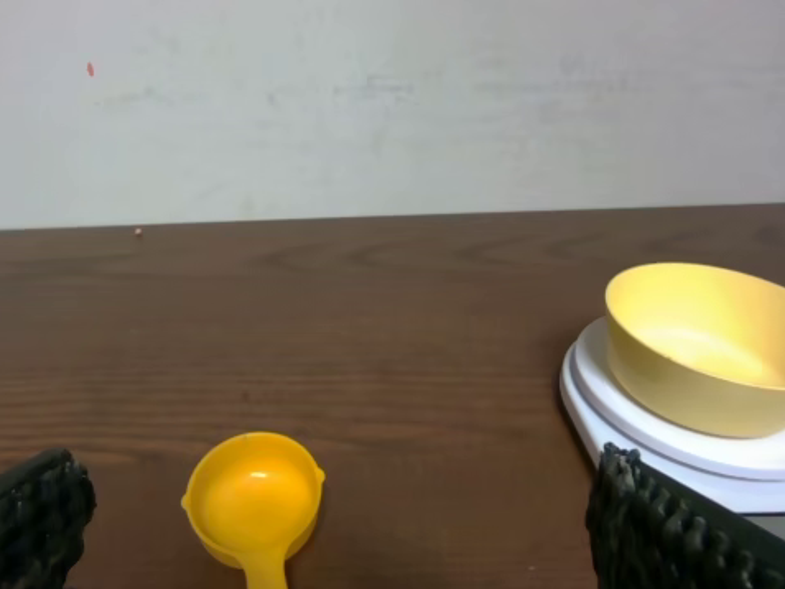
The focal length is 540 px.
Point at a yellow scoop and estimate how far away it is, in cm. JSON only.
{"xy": [254, 487], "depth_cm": 28.2}
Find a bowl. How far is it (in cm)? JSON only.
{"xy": [729, 352], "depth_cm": 32.3}
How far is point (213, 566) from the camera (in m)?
0.256
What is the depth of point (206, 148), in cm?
55.8
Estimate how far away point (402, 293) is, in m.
0.468
